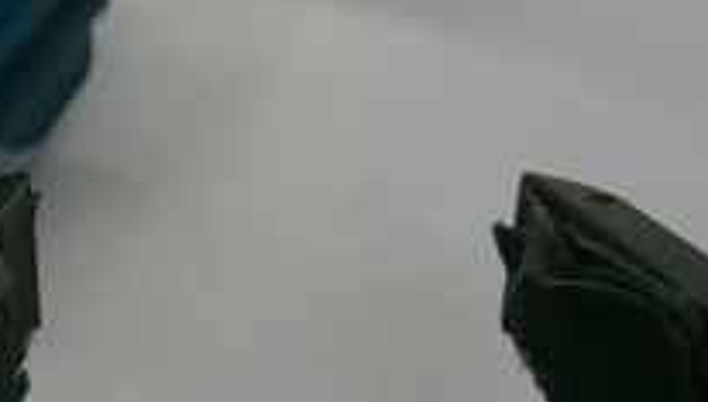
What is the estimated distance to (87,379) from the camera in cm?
17.7

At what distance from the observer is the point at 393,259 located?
203 millimetres

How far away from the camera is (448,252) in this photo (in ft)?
0.67

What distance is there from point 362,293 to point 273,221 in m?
0.03

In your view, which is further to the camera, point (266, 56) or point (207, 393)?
point (266, 56)

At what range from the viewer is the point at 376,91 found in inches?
9.06

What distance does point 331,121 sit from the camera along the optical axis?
0.22 metres

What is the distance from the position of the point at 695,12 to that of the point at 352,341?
0.515 ft

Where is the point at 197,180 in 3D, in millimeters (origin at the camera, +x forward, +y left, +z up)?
(209, 45, 6)

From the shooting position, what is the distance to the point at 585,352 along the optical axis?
0.09 meters

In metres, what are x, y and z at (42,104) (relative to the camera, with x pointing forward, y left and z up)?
(0.158, 0.070, 0.022)

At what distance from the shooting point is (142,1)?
0.24m

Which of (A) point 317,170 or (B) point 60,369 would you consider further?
(A) point 317,170

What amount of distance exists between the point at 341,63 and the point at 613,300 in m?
0.16

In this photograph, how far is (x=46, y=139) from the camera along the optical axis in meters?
0.21

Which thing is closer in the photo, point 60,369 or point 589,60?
point 60,369

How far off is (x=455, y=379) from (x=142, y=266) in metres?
0.08

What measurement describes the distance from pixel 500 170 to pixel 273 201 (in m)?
0.06

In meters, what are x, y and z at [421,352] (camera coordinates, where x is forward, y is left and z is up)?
(0.191, -0.015, -0.037)

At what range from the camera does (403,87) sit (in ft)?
0.76
